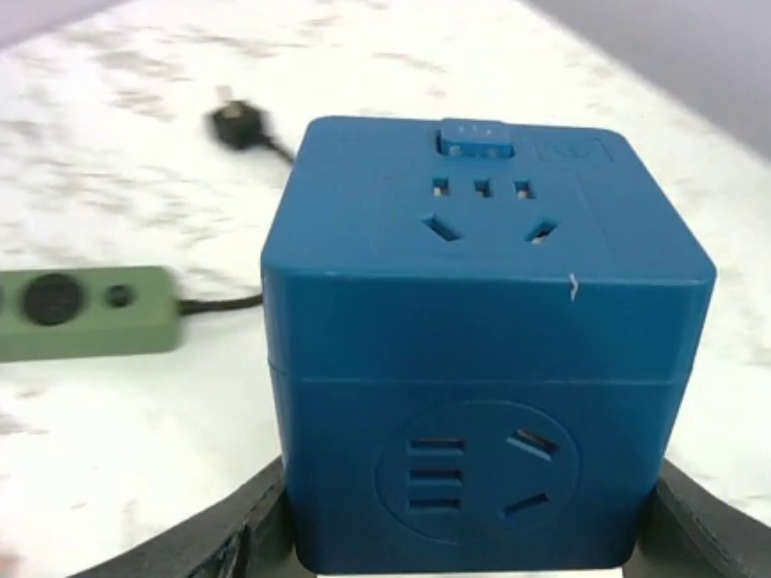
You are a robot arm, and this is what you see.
the cube at (488, 344) width estimate:
5.7 cm
the cube at (488, 344) range from camera:
9.1 cm
